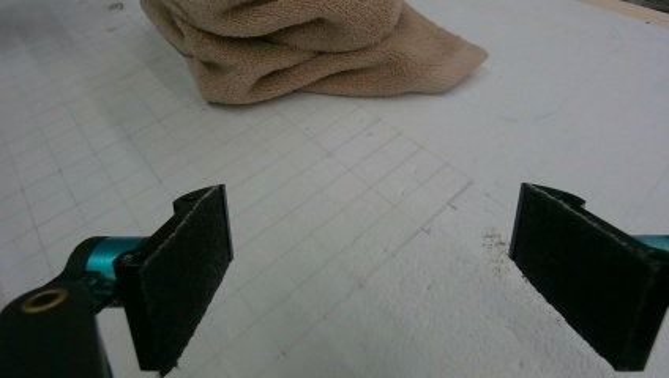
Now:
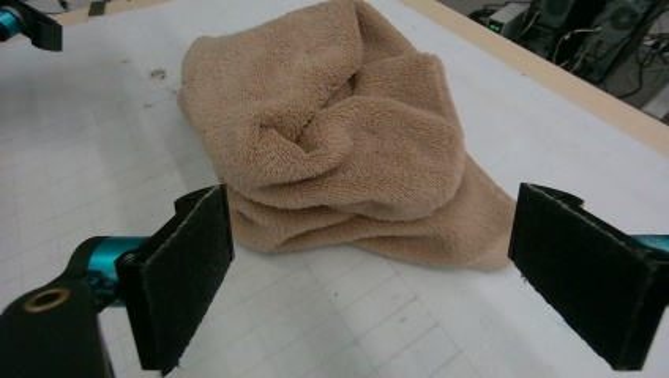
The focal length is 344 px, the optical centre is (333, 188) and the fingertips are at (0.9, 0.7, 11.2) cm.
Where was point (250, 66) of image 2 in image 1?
out of view
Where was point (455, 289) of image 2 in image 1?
[413, 109]
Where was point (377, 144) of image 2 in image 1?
out of view
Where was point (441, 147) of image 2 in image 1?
out of view
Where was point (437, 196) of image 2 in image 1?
[381, 15]
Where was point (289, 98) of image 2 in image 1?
out of view
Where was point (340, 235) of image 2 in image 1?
[303, 74]
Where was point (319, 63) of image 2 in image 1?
out of view
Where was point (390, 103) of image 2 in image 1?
out of view
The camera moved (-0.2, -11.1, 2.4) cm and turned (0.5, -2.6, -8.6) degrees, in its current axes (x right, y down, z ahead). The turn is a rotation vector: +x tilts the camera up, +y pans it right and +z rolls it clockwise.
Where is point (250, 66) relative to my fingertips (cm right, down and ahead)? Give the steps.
In image 1: out of view, so can't triangulate
Depth ≈ 21.0 cm
Right of the camera = (x - centre x) × depth / focal length = (250 - 333) × 21.0 / 344 = -5.1 cm
Down from the camera = (y - centre y) × depth / focal length = (66 - 188) × 21.0 / 344 = -7.4 cm
Offset = (right, down, depth) - fingertips = (-5.1, -7.4, 21.0) - (0.9, 0.7, 11.2) = (-6.0, -8.1, 9.8) cm
Between the fingers? no
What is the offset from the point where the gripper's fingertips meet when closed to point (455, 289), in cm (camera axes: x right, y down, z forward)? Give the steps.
In image 1: (413, 109)
Lens distortion: small
Corrected for the turn = (413, 109) rotated by (-0.5, 2.6, 8.6) degrees = (440, 125)
Parallax in y = 125 - 289 = -164 px
Pixels from centre = 125 - 188 = -63 px
Depth = (focal length × move down - pixels from centre × move ahead) / parallax = (344 × (-11.1) - (-63) × 2.4) / (-164) = (-3818.4 - (-151.2)) / (-164) = -3667.2 / (-164) = 22.4 cm
Right of the camera = (x - centre x) × depth / focal length = (455 - 333) × 22.4 / 344 = 7.9 cm
Down from the camera = (y - centre y) × depth / focal length = (289 - 188) × 22.4 / 344 = 6.6 cm
Offset = (right, down, depth) - fingertips = (7.9, 6.6, 22.4) - (0.9, 0.7, 11.2) = (7.0, 5.9, 11.2) cm
Between the fingers? no
